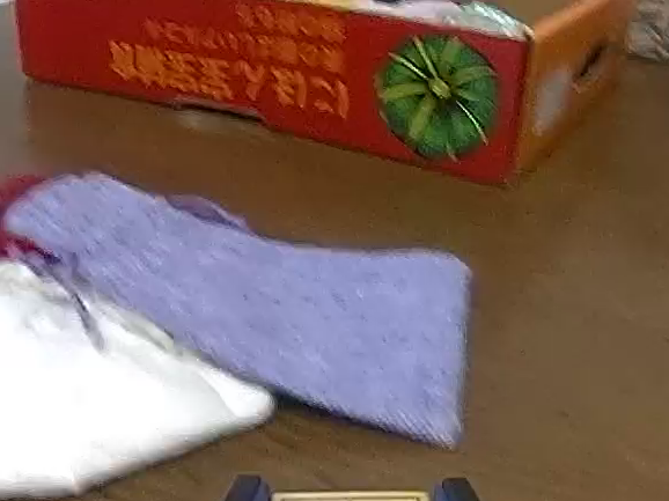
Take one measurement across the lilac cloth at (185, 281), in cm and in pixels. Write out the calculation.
Actual span ≈ 13.3 cm
Endpoints: (29, 240), (464, 355)
Span in pixels = √((464 − 29)² + (355 − 240)²) = 450 px
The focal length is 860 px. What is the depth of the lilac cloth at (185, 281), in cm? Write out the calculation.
Distance from the camera = focal length × actual span ÷ span in pixels = 860 × 13.3 ÷ 450 = 25.4 cm
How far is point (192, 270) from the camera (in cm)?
26.3
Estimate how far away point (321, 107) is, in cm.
40.7
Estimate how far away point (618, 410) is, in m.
0.251
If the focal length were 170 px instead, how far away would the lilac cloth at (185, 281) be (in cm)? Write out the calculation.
Distance from the camera = focal length × actual span ÷ span in pixels = 170 × 13.3 ÷ 450 = 5.0 cm
